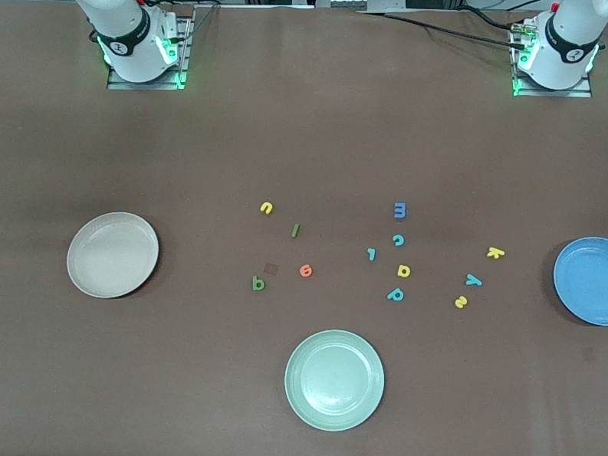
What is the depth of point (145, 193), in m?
1.166
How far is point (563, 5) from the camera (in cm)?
107.7
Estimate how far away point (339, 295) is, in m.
1.091
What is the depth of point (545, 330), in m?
1.061
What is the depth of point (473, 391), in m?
1.024
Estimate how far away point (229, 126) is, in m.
1.227
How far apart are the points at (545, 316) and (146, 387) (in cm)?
84.9
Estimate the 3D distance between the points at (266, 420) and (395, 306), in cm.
35.5
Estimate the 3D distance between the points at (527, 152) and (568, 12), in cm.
30.3
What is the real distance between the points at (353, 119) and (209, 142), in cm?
35.4
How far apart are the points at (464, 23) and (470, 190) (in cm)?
49.2
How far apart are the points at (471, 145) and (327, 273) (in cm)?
47.3
